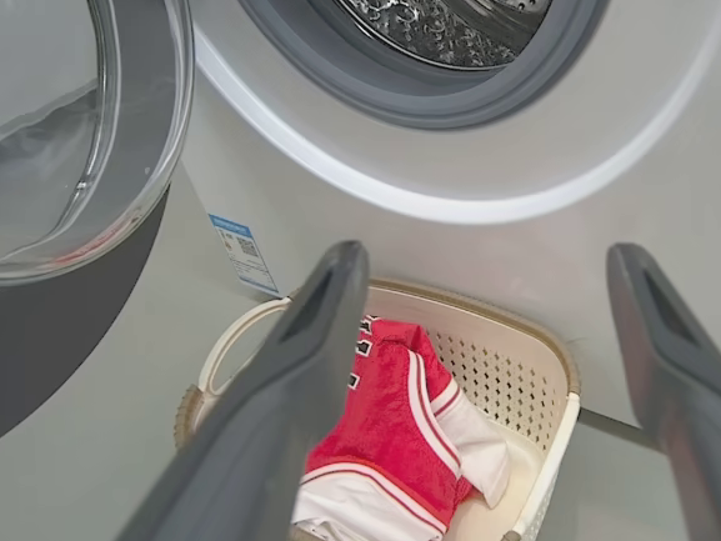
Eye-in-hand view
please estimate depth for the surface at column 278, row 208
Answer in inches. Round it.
25 inches
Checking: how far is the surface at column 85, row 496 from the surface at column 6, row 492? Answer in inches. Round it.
3 inches
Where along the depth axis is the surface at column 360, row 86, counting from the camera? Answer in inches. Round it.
19 inches
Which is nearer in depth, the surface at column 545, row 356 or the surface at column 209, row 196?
the surface at column 545, row 356
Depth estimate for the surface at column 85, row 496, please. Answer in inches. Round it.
25 inches
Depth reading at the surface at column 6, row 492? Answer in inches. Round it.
26 inches
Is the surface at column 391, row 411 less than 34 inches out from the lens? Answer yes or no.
yes
